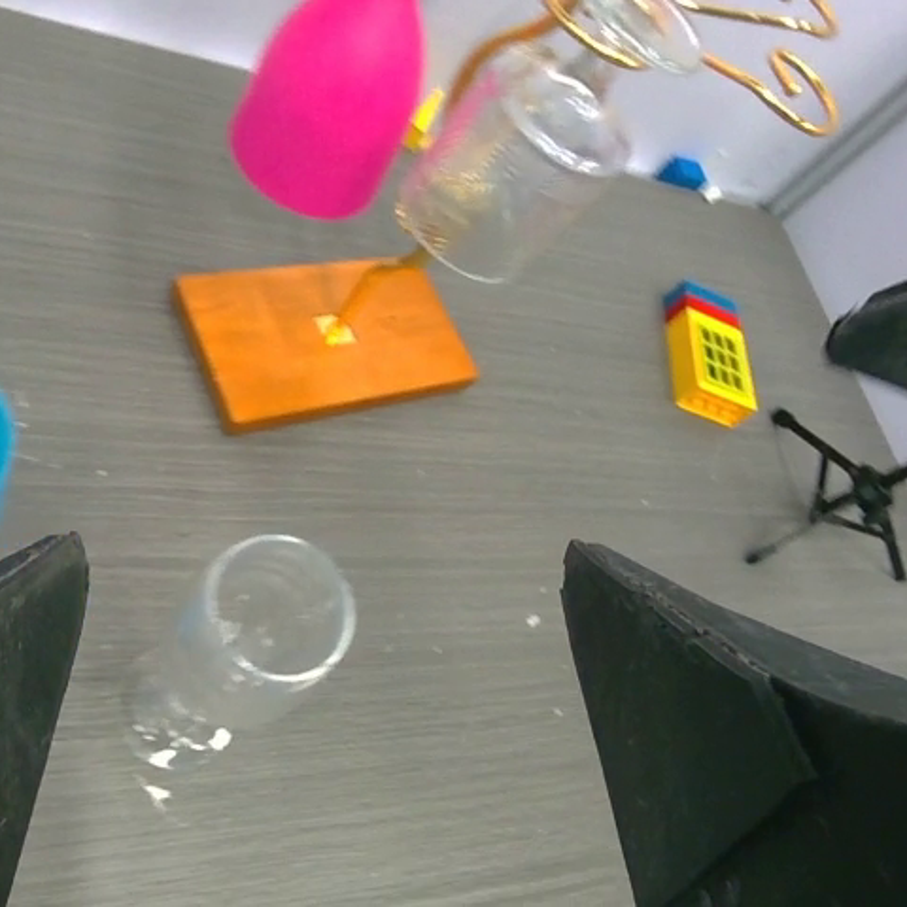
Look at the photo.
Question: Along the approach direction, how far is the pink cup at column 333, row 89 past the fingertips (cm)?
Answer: 26.9

